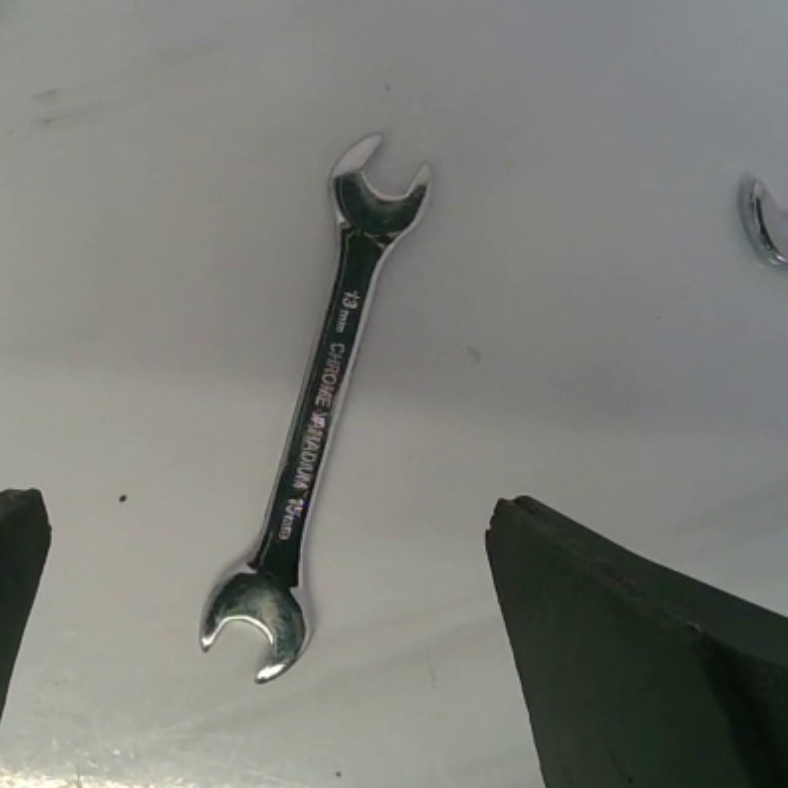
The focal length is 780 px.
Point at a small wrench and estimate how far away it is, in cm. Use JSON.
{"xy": [257, 595], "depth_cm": 22.7}
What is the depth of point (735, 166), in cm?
22.3
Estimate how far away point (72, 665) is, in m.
0.232
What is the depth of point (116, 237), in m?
0.228
